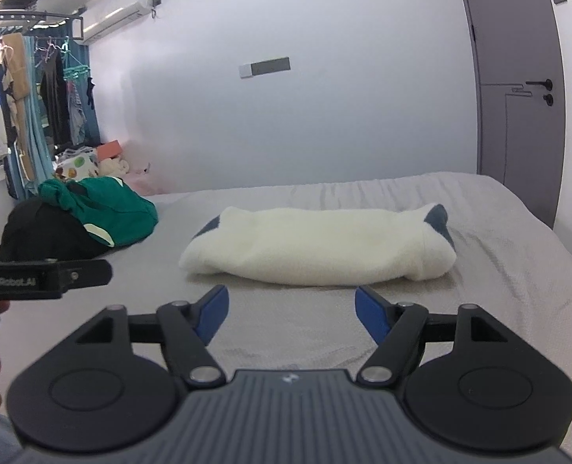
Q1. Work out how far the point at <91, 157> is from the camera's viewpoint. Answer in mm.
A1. 1613 millimetres

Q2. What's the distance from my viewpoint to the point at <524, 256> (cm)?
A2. 41.7 centimetres

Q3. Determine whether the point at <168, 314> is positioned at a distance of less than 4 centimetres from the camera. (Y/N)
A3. N

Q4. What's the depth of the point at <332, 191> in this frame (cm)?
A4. 89.6 centimetres

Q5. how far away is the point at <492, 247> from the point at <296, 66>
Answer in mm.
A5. 1523 millimetres

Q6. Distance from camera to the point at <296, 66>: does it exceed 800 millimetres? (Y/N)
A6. Y

